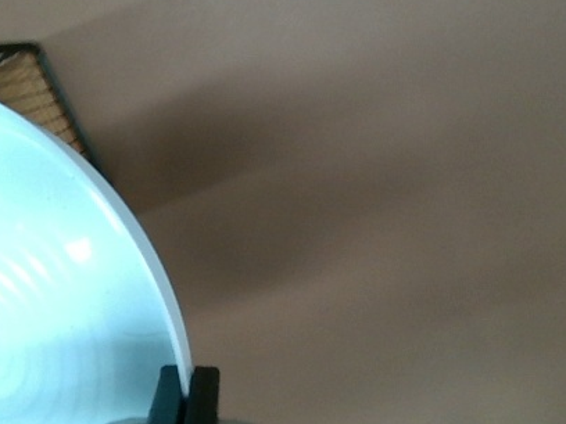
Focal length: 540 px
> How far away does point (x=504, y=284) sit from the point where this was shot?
I'd say 53.6 cm.
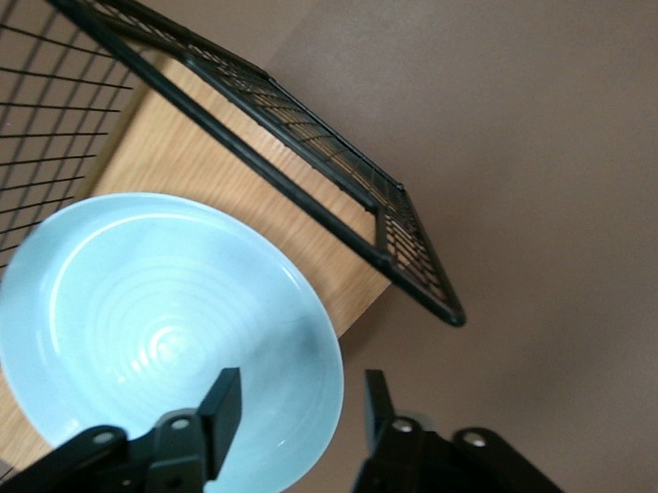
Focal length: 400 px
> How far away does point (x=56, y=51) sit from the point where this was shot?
I'd say 34.0 cm.
